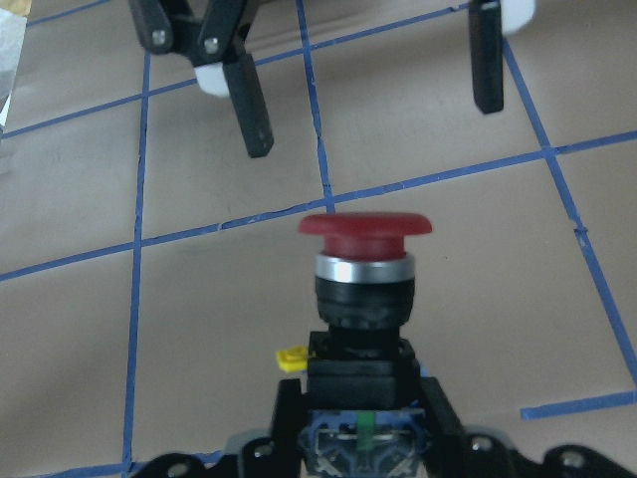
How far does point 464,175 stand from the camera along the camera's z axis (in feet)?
1.641

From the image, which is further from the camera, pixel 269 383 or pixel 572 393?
pixel 269 383

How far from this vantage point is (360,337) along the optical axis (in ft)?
0.424

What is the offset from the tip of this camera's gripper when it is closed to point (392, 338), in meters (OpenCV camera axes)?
(0.008, -0.030, -0.029)

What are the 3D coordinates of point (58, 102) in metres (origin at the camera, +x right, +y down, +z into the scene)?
(-0.397, -0.209, 0.695)

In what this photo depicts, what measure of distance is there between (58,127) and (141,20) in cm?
60.2

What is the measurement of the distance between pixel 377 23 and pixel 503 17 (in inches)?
19.79

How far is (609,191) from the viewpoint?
0.459 metres

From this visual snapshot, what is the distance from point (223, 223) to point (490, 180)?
303 mm

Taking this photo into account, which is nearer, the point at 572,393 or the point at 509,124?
the point at 572,393

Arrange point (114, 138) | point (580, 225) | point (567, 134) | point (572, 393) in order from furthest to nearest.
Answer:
1. point (114, 138)
2. point (567, 134)
3. point (580, 225)
4. point (572, 393)

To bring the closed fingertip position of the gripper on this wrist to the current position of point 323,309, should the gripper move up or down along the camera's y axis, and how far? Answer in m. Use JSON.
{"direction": "up", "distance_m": 0.038}

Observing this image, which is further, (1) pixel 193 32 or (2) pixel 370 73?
(2) pixel 370 73

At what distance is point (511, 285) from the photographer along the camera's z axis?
1.457 feet

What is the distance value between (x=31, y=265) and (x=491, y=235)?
1.810 feet

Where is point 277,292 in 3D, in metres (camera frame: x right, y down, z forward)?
(-0.047, 0.055, 0.494)

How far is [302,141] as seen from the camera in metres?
0.566

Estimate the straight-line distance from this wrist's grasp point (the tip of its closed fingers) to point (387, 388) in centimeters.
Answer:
3.8

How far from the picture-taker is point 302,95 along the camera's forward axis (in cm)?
59.5

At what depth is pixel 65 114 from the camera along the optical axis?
681 millimetres

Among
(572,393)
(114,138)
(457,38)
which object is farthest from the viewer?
(114,138)

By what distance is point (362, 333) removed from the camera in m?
0.129

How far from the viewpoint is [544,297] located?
1.420ft

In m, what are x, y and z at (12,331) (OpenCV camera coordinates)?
(-0.369, 0.108, 0.549)

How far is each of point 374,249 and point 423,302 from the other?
347 millimetres

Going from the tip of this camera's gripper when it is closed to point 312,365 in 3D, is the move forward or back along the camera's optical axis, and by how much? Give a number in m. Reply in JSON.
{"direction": "back", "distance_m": 0.031}

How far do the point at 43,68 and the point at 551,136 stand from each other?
750 mm
